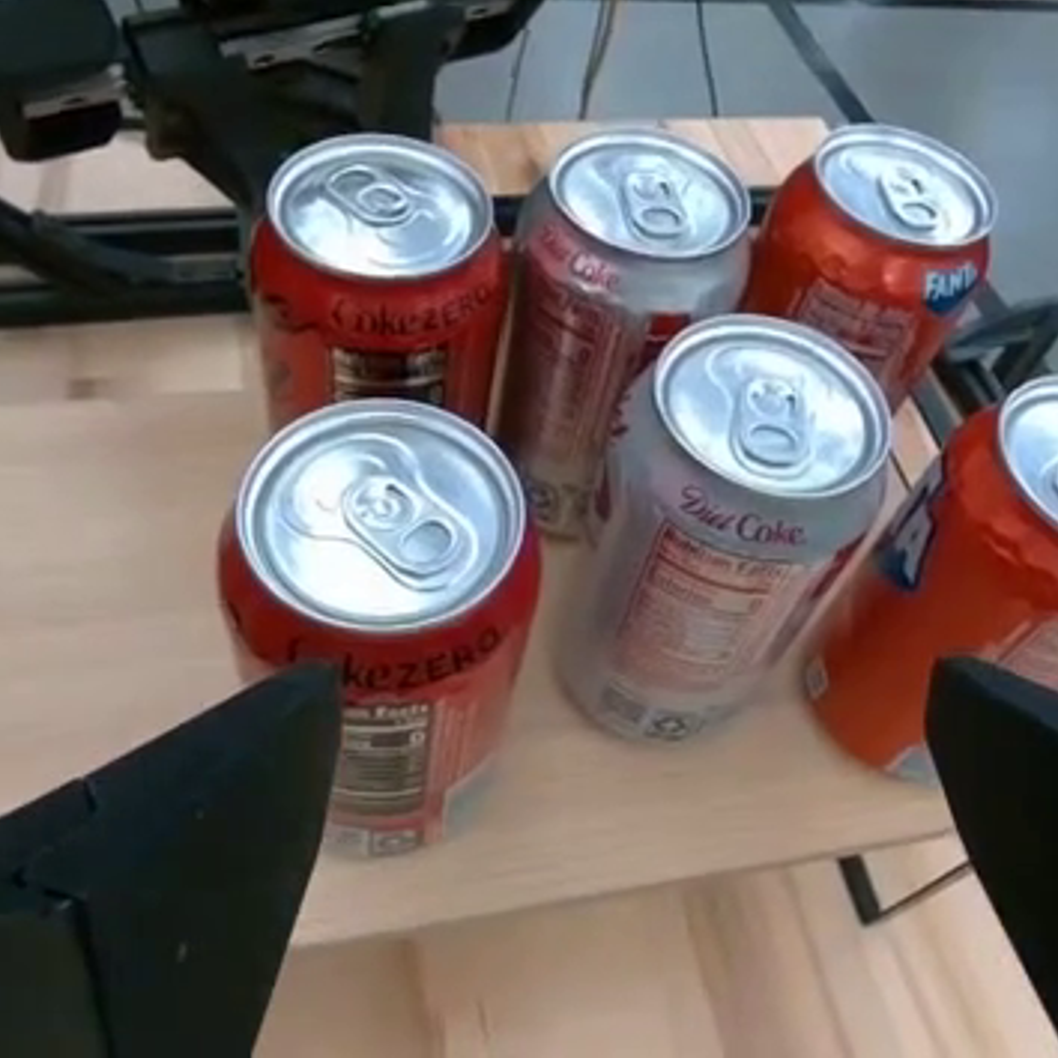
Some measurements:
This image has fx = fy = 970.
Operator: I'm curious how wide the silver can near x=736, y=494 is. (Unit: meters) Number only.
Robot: 0.058
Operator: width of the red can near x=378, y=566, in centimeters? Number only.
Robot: 6.0
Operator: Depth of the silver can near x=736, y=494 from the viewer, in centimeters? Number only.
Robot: 20.2
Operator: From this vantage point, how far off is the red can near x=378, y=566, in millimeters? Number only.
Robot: 177
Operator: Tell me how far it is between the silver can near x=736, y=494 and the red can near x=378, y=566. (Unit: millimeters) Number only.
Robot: 76
